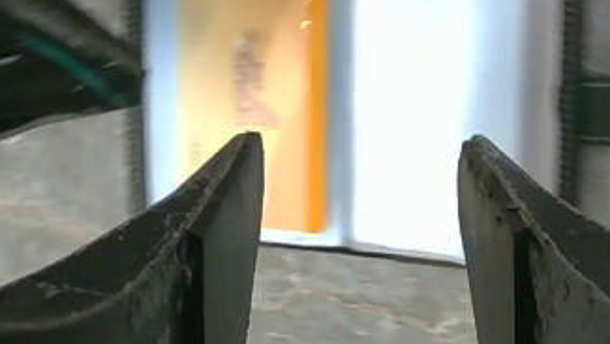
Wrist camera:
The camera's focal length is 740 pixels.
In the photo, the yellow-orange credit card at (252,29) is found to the left of the gripper.
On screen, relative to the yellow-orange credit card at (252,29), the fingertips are lower.
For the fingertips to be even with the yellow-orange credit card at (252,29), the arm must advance 85 mm.
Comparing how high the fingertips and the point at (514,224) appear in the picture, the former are higher.
